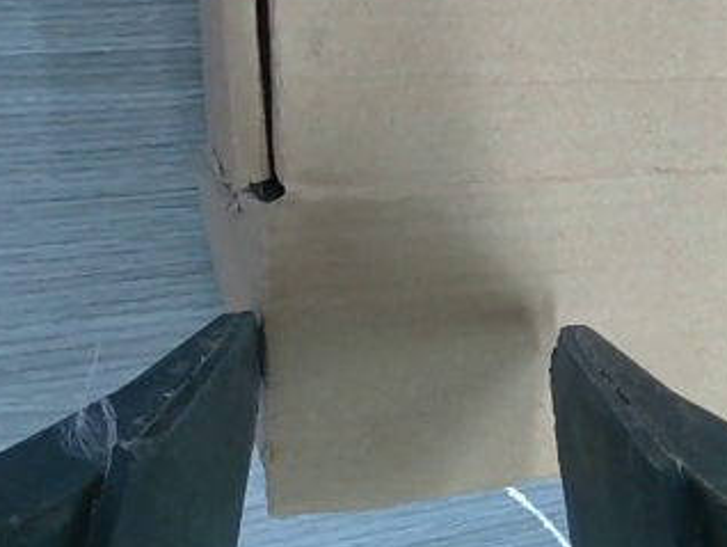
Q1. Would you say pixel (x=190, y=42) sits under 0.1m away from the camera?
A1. No.

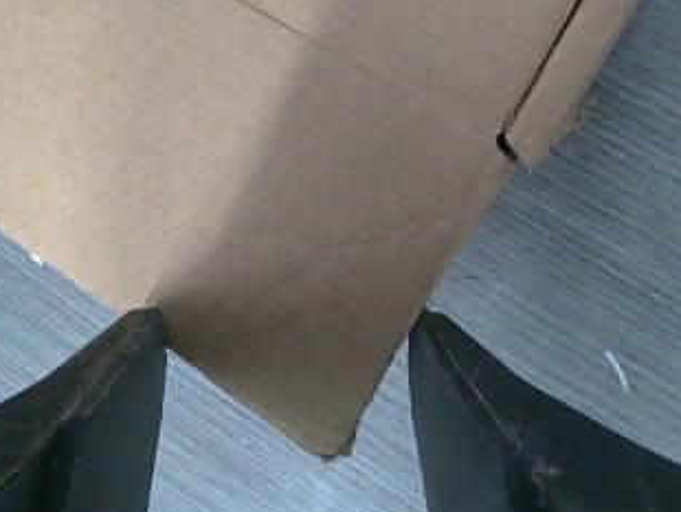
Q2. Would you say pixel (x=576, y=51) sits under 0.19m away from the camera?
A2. Yes.

